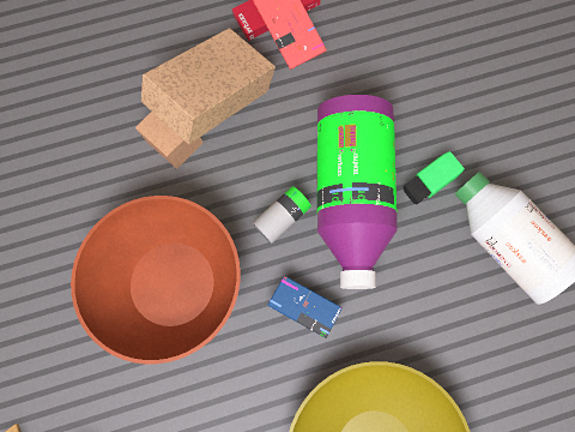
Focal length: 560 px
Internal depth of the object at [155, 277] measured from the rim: 2.1 in
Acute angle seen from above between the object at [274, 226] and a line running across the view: 43 degrees
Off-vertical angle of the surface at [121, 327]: 30 degrees
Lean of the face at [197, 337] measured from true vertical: 25 degrees
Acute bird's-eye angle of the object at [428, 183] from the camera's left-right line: 36 degrees
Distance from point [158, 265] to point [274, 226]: 4.5 in
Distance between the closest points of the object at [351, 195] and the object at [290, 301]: 0.6 in
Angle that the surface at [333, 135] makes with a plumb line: 52 degrees
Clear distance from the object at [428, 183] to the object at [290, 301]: 4.7 in
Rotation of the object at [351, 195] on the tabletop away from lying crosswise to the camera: 89 degrees
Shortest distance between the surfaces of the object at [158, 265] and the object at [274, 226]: 1.3 in
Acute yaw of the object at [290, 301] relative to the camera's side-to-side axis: 30 degrees
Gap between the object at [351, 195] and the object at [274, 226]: 0.4 in
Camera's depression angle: 77 degrees
